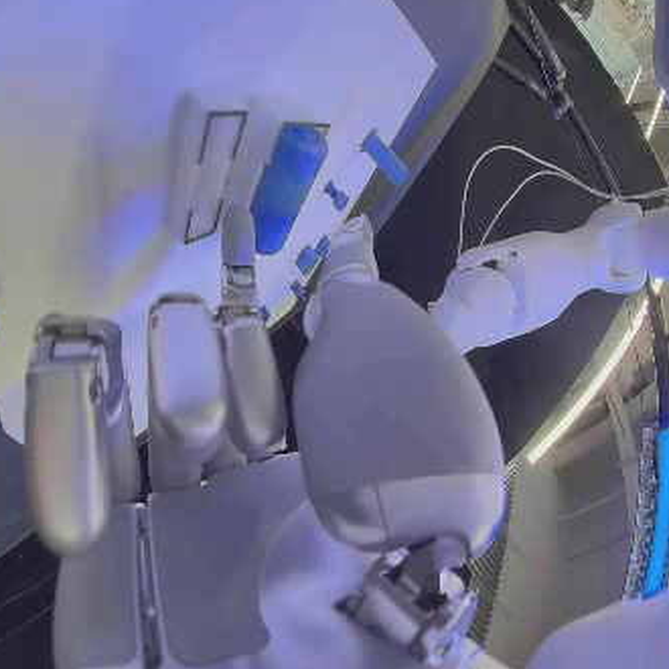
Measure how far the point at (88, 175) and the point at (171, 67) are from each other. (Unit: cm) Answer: 3.9
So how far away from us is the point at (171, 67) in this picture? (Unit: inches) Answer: 2.3
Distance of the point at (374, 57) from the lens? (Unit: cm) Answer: 14.0
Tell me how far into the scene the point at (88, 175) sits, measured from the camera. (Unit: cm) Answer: 5.8
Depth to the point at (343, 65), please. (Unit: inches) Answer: 4.9
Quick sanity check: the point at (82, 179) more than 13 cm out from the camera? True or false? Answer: false
